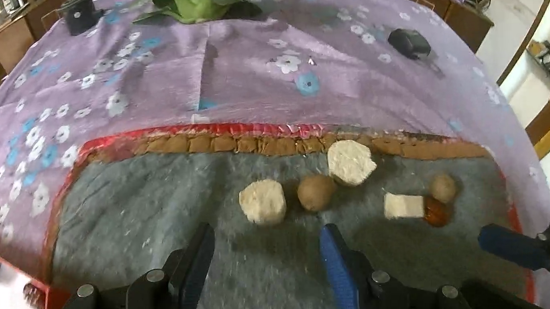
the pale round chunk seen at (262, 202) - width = 2.4 centimetres
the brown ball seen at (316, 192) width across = 2.0 centimetres
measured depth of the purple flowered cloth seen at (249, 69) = 21.1 centimetres
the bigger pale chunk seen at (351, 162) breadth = 3.0 centimetres
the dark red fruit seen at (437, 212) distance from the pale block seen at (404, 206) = 3.4 centimetres
